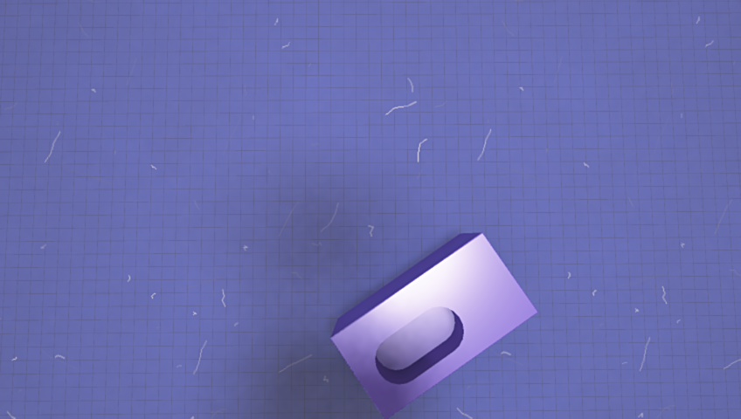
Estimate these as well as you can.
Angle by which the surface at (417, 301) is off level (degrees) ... 0
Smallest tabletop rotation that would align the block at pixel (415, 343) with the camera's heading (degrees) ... 52
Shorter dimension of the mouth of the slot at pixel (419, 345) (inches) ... 1
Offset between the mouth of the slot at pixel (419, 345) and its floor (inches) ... 1
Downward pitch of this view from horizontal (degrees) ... 86
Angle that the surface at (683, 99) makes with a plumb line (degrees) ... 90
